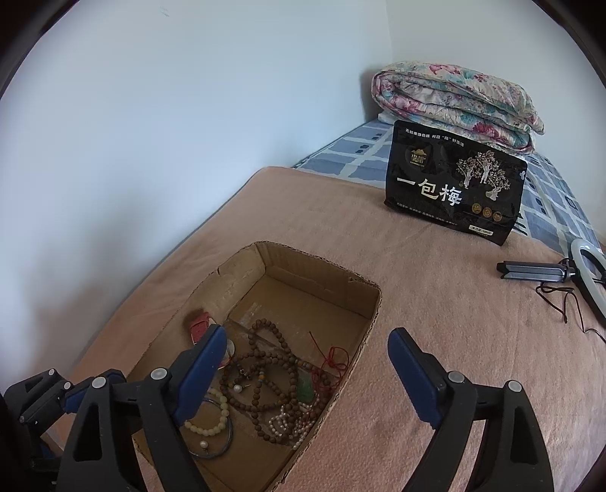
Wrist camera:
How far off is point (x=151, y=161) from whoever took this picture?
11.8 in.
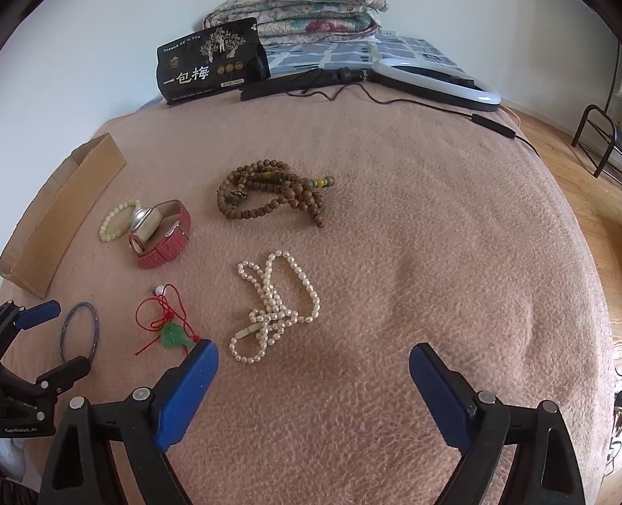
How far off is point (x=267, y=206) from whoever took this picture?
6.8 in.
